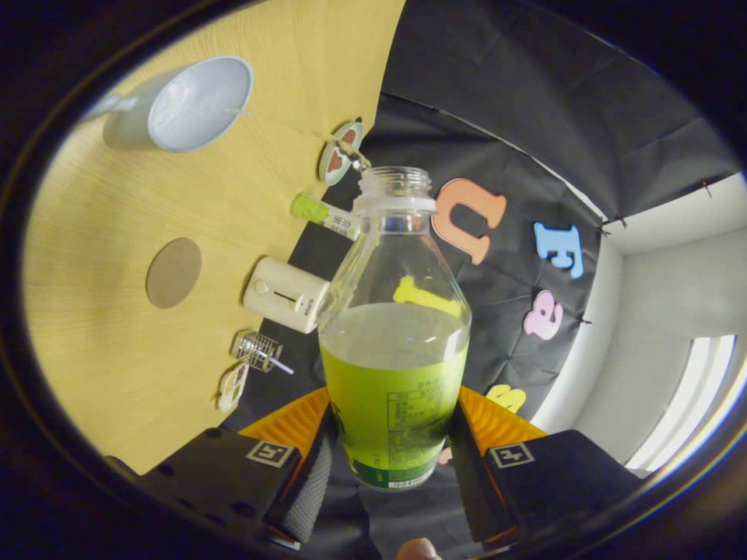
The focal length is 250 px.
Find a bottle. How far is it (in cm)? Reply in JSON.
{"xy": [394, 316], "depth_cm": 8.8}
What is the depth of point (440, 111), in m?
0.776
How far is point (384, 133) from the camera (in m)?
0.771
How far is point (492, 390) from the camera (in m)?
0.955
